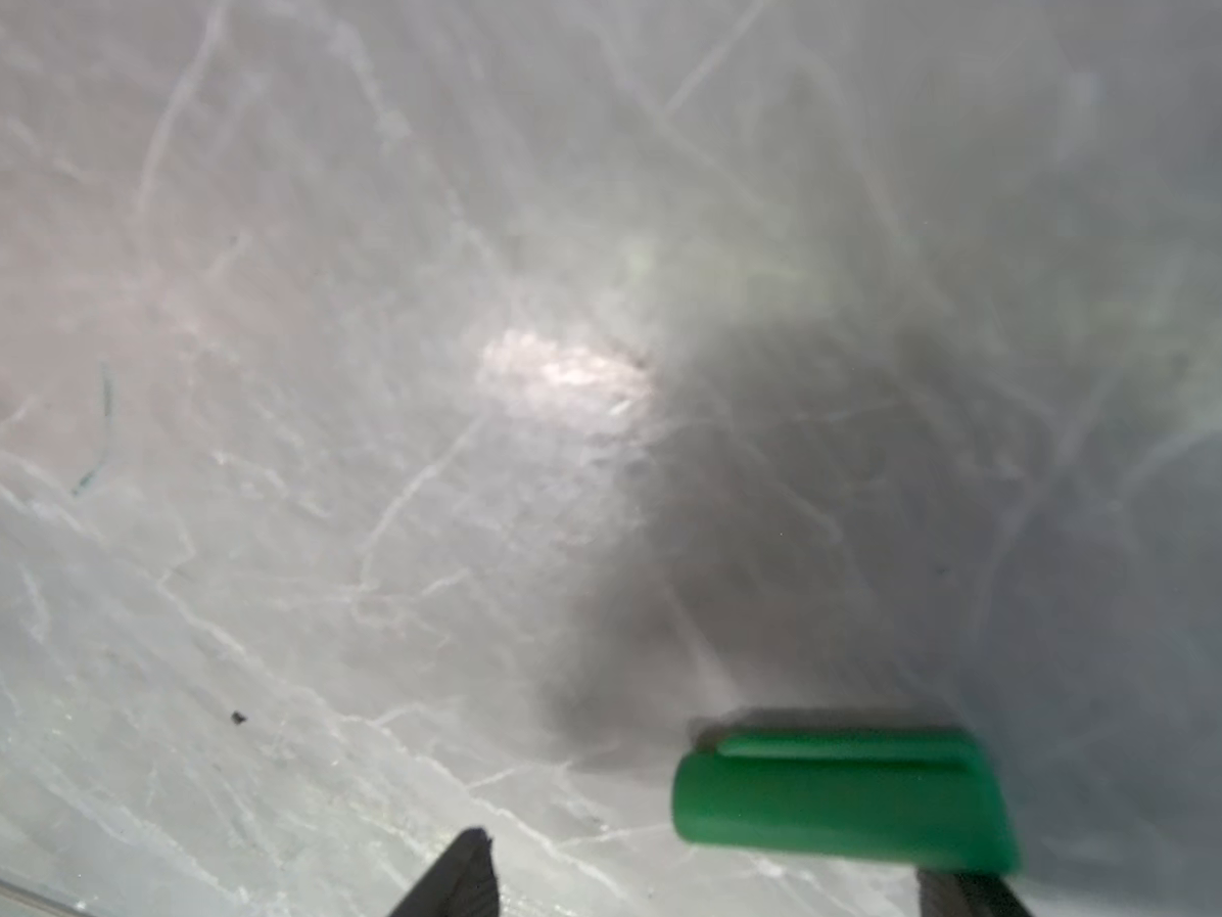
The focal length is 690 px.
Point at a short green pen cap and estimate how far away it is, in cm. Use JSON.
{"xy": [844, 799], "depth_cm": 8.7}
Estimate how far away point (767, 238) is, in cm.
6.6
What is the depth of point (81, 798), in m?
0.157
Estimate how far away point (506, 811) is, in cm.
11.8
